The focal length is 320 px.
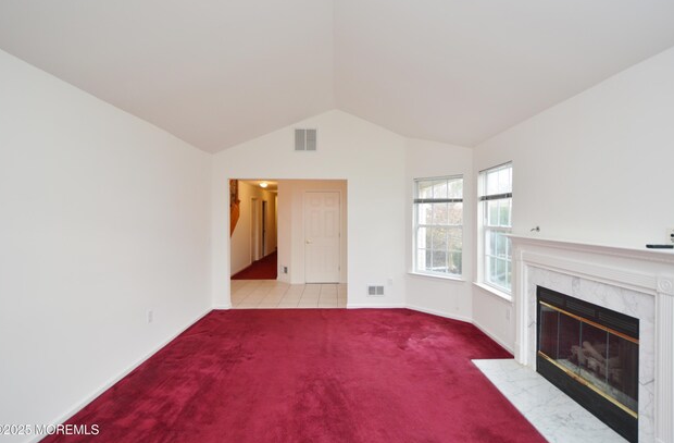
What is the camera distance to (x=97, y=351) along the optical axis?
2.47 metres

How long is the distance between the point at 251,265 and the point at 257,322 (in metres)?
4.93

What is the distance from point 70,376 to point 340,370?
2019mm

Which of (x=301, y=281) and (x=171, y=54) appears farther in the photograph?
(x=301, y=281)

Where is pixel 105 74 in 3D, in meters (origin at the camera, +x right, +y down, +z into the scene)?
(-1.65, -1.05, 2.29)

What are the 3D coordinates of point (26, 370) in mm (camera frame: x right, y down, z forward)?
(-1842, 885, 1897)

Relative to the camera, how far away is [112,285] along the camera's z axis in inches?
105

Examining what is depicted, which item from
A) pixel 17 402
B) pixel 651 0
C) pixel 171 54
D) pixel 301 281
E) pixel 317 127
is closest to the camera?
pixel 651 0

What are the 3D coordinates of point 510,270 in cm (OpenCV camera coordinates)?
(190, 54, 345)

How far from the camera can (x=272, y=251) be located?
11.4 metres

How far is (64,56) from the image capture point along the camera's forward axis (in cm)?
199

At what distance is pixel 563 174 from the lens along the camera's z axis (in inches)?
98.6

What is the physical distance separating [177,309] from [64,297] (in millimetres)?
1676

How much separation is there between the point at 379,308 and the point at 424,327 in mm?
926

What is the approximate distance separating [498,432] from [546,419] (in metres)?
0.39

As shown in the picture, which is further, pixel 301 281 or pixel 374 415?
pixel 301 281

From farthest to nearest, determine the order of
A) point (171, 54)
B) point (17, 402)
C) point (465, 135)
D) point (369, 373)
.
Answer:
point (465, 135) → point (369, 373) → point (171, 54) → point (17, 402)

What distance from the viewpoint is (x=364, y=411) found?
226 cm

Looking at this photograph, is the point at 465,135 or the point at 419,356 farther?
the point at 465,135

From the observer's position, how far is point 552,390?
247 centimetres

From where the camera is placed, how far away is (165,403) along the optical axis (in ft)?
7.78

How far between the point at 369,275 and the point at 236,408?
2848mm

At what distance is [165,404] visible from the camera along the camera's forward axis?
2358 mm
